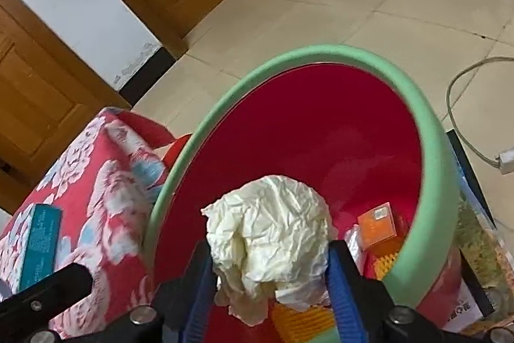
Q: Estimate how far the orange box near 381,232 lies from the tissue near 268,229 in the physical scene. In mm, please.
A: 278 mm.
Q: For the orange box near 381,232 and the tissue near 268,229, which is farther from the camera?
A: The orange box.
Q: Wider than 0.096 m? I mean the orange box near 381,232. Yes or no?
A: No.
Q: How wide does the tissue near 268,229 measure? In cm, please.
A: 4.1 cm.
